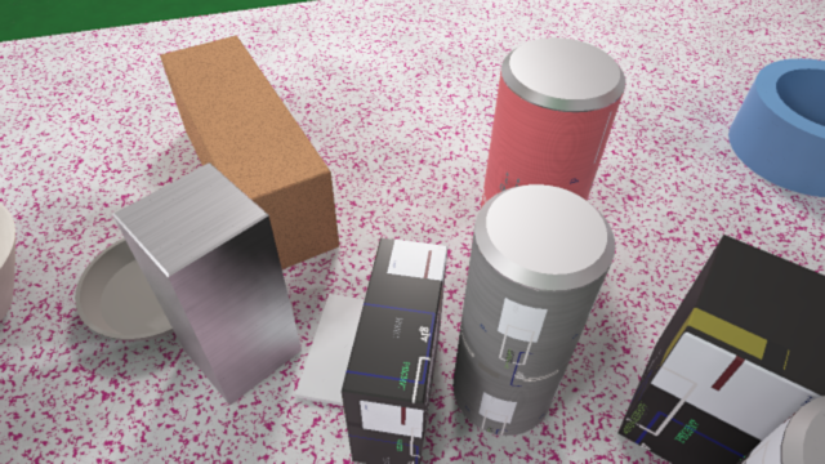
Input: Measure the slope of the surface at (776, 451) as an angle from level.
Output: 89 degrees
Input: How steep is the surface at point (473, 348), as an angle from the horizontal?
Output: 90 degrees
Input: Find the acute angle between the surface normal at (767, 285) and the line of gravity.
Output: 0 degrees
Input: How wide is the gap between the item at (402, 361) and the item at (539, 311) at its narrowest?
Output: 0.01 m
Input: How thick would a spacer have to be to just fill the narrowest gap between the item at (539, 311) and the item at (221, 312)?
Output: 0.09 m
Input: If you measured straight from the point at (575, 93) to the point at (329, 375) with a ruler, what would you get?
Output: 0.20 m
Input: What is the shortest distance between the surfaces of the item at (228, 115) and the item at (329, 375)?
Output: 0.03 m
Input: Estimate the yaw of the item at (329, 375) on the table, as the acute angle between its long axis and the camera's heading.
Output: 9 degrees
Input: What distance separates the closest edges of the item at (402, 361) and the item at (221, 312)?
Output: 0.04 m
